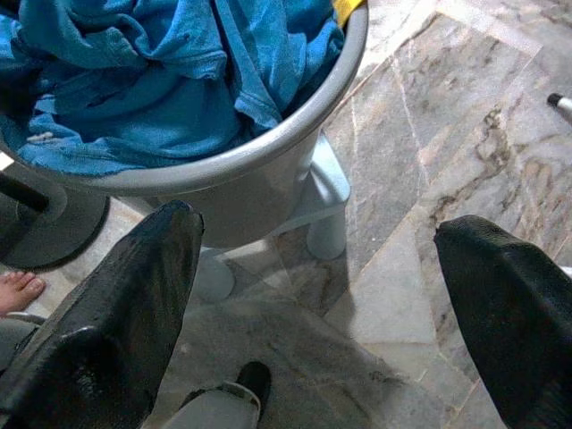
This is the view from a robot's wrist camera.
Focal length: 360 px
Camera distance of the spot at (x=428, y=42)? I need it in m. About 1.024 m from the camera.
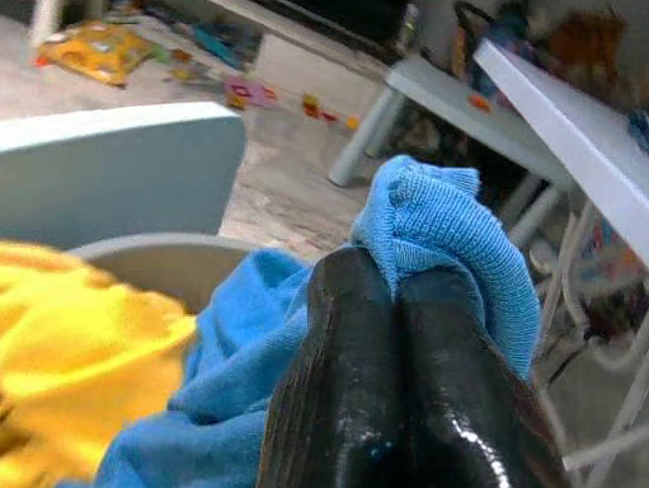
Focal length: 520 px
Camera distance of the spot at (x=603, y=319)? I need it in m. About 1.026 m from the camera.
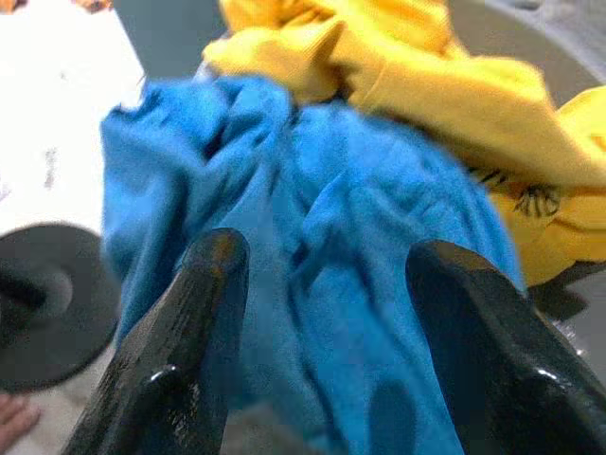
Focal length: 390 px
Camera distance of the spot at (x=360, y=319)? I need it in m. About 0.147 m from the camera.
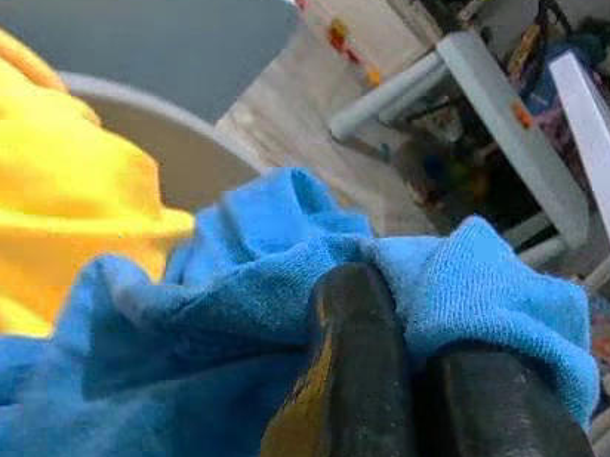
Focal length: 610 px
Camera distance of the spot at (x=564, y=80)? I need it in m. About 1.011 m from the camera.
